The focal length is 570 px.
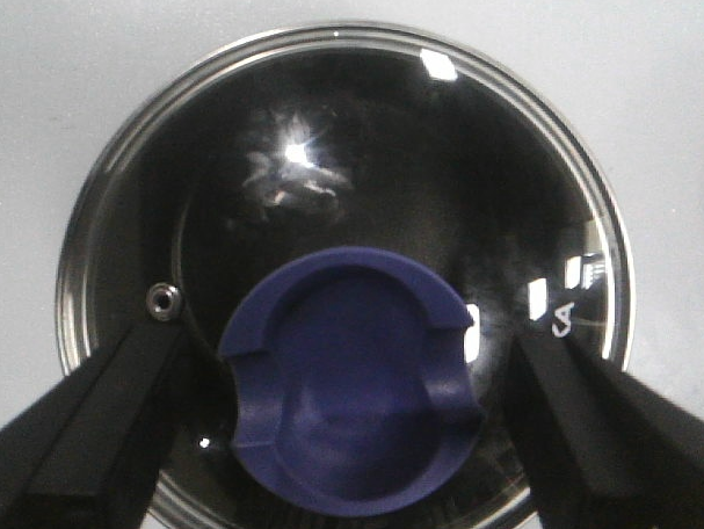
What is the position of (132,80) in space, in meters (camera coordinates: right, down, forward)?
(-0.094, -0.078, 0.240)

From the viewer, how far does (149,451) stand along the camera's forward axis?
8.8cm

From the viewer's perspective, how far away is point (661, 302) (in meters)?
0.269

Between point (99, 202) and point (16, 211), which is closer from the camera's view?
point (99, 202)

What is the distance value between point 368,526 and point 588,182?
0.429 feet

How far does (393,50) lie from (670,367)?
0.209 m

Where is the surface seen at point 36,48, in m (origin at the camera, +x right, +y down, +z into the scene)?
(-0.133, -0.091, 0.237)

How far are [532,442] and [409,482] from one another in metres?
0.040

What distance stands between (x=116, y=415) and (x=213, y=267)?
171mm

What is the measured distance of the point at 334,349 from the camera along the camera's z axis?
125 mm

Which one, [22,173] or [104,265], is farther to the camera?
[22,173]

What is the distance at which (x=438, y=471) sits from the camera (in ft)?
0.412

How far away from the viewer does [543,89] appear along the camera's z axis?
24.9cm

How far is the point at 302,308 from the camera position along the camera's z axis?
12.3 centimetres

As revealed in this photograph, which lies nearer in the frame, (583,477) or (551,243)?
(583,477)

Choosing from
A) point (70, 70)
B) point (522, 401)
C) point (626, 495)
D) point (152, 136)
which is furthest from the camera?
point (70, 70)

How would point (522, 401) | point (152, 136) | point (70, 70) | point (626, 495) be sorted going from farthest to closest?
point (70, 70), point (152, 136), point (522, 401), point (626, 495)

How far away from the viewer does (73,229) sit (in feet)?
0.543

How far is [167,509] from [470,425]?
0.106 metres

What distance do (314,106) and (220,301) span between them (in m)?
0.094

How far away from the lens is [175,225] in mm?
235

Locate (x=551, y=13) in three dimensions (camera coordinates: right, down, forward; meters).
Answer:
(0.086, -0.108, 0.243)

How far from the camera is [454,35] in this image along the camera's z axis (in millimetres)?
243
